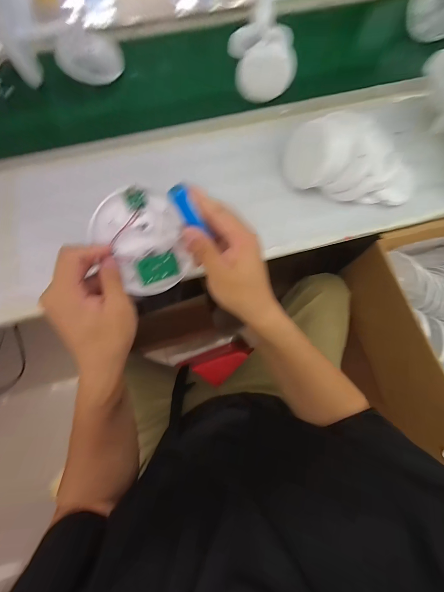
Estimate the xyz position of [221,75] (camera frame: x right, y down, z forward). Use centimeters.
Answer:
(-0.1, -58.3, 65.8)

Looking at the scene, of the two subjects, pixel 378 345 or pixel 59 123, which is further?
pixel 59 123

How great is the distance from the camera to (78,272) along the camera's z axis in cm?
21.8

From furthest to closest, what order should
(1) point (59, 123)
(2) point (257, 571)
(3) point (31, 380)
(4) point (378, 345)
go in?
(3) point (31, 380) → (1) point (59, 123) → (4) point (378, 345) → (2) point (257, 571)

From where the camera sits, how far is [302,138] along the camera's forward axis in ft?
1.450

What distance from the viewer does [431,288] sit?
0.495 m

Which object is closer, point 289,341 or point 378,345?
point 289,341

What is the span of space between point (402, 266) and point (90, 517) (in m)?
0.645

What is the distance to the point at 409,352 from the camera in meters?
0.452

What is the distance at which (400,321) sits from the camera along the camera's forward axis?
0.468 meters

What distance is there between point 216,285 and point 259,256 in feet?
0.176

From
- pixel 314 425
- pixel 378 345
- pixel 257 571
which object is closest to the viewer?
pixel 257 571

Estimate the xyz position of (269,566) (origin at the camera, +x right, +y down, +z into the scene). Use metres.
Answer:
(0.034, 0.190, 0.176)

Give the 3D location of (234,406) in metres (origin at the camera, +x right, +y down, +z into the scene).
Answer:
(0.022, 0.192, 0.433)

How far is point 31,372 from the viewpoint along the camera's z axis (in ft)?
3.943

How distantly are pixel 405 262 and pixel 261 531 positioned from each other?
0.532m

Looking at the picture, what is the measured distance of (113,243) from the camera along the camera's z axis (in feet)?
0.822

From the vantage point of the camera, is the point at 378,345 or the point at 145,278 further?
the point at 378,345

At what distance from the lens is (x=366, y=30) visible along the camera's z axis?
710mm

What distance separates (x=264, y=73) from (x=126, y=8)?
0.424m

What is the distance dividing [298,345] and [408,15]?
0.887 meters

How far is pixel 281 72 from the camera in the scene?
0.515m

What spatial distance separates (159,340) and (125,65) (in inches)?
30.21
